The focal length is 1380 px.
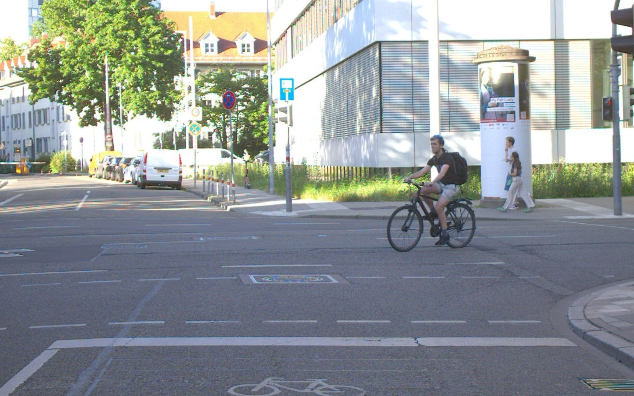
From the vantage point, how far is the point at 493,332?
12256mm

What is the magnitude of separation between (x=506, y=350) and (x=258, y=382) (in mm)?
2568

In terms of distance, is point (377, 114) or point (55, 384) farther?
point (377, 114)

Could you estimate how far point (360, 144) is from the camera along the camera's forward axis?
182 ft

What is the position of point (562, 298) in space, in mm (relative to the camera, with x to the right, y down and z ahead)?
(2651, 1076, 14927)

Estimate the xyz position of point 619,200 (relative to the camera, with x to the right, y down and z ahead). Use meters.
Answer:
(8.27, 0.07, 37.77)

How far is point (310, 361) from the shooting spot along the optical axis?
34.5 feet

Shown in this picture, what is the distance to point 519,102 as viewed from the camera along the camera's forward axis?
1417 inches

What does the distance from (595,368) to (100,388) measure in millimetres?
3690

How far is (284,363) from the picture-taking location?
10.4 metres

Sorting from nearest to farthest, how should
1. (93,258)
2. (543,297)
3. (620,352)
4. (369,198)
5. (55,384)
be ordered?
(55,384) → (620,352) → (543,297) → (93,258) → (369,198)

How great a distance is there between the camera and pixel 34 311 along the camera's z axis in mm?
14214

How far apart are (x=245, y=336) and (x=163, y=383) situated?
2.44 meters

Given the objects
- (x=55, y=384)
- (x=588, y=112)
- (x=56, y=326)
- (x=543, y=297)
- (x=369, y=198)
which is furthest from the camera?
(x=588, y=112)

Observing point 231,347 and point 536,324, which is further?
point 536,324

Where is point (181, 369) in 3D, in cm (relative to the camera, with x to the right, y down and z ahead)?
(-97, 123, 997)

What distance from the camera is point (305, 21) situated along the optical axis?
258 feet

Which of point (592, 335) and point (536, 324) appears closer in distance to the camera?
point (592, 335)

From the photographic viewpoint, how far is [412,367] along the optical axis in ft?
33.6

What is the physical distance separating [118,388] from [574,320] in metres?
5.44

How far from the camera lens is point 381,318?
13157mm

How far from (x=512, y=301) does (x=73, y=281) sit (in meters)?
5.62

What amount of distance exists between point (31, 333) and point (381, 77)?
123 feet
